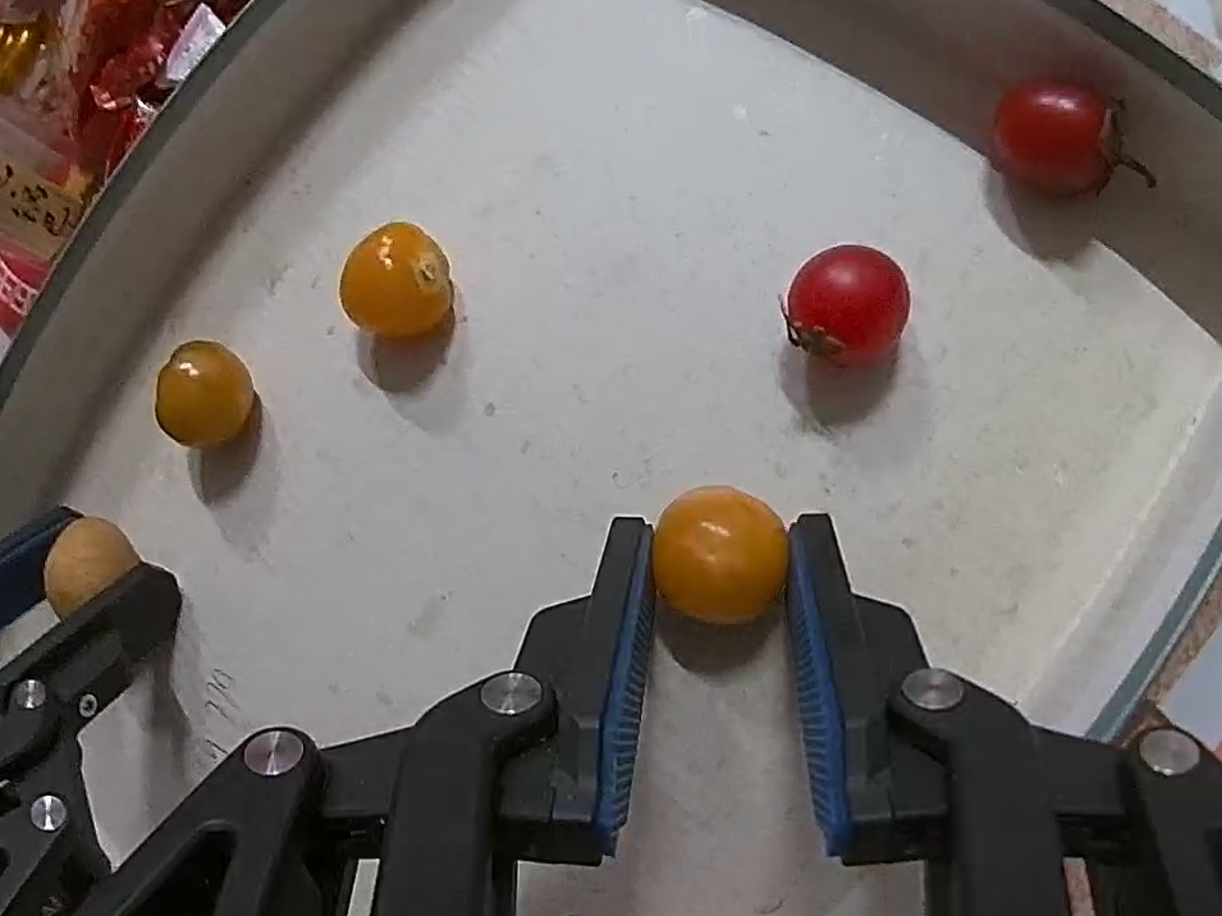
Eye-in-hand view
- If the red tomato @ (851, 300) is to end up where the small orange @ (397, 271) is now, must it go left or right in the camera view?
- left
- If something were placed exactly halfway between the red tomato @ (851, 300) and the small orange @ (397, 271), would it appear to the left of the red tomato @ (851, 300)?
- yes
